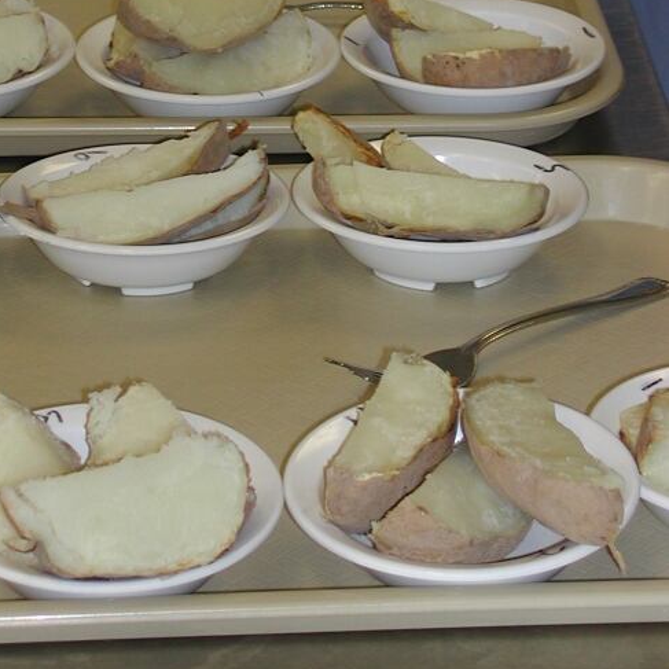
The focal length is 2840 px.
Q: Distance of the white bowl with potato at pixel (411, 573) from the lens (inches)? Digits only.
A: 36.4
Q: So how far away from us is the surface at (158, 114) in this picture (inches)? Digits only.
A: 46.7
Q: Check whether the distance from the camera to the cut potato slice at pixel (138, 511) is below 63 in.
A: Yep.
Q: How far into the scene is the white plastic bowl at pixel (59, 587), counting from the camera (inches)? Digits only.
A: 36.0
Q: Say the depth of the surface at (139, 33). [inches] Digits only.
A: 46.7
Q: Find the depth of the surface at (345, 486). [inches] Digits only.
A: 37.0
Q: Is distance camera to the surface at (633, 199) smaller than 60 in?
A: Yep.
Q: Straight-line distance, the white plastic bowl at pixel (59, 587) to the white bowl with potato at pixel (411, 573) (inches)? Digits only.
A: 4.5
